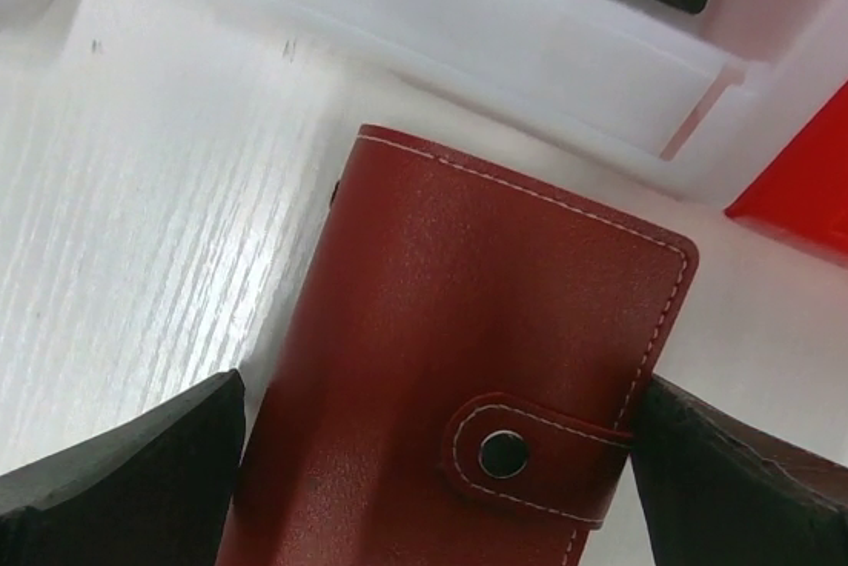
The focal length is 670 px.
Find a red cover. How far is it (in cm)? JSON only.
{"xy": [489, 300], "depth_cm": 12.7}
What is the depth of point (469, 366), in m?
0.127
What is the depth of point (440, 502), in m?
0.129
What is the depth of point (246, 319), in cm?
15.3
